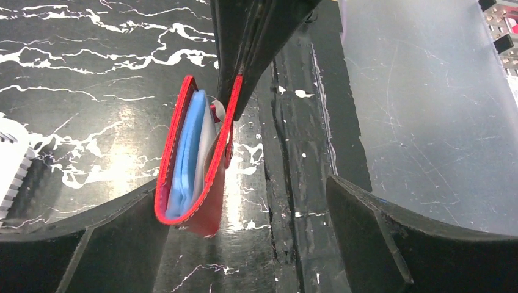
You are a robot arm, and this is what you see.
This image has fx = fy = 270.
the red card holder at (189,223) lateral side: left
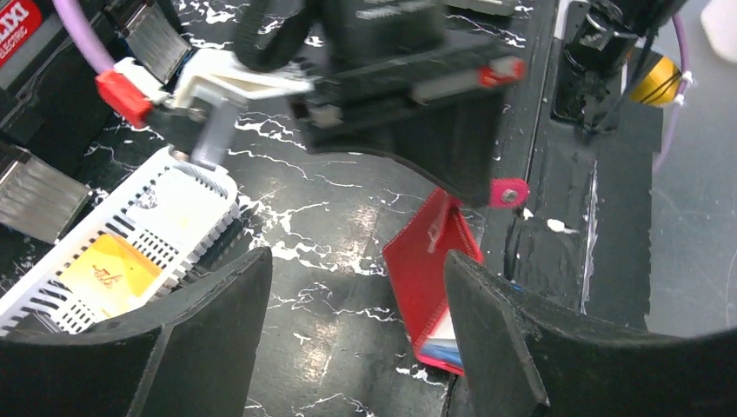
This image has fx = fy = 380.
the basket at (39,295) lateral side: left
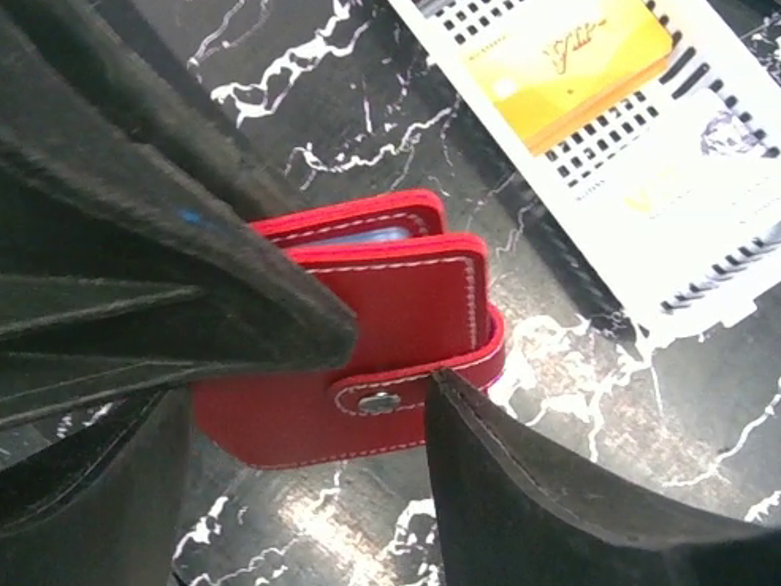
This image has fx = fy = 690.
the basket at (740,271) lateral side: right
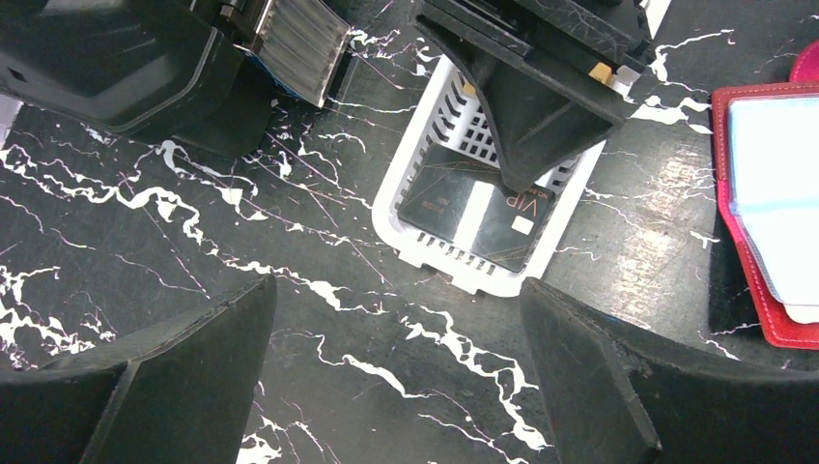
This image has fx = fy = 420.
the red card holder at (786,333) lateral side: right
